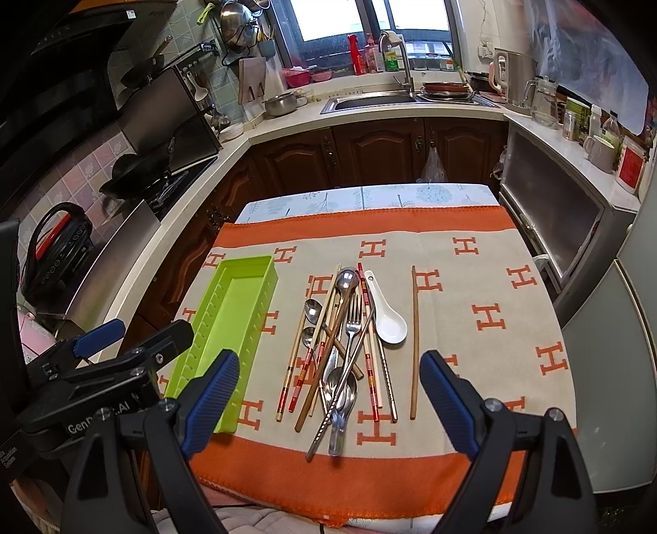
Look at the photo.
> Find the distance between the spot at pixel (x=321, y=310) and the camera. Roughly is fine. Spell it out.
thirty-eight centimetres
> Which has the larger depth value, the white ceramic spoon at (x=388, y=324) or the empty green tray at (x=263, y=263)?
the empty green tray
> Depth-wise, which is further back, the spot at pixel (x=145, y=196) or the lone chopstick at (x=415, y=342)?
the spot at pixel (x=145, y=196)
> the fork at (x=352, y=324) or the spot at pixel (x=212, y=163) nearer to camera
the fork at (x=352, y=324)
